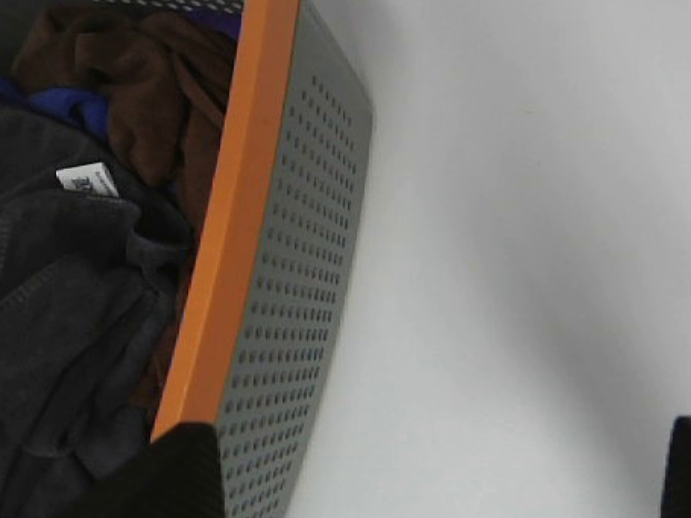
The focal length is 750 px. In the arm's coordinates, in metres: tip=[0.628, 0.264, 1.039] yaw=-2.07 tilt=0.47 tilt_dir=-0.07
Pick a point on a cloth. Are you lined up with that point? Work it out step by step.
Cloth: pixel (161, 67)
Spot straight below the gripper: (541, 370)
Offset right in the image ≈ -0.193 m
Offset up in the image ≈ 0.156 m
Image right, in the arm's axes = (cos(yaw), sin(yaw)) = (cos(-2.07), sin(-2.07)) = (-0.479, -0.878)
Image up, in the arm's axes = (-sin(yaw), cos(yaw)) = (0.878, -0.479)
Move = offset right × image right + offset up × image up = -0.193 × (-0.479, -0.878) + 0.156 × (0.878, -0.479) = (0.229, 0.095) m
Target = tip + move = (0.628, 0.264) + (0.229, 0.095) = (0.857, 0.359) m
Distance to move = √(0.229² + 0.095²) = 0.248 m
Lined up (within 0.02 m)? 0.248 ≥ 0.02, so no
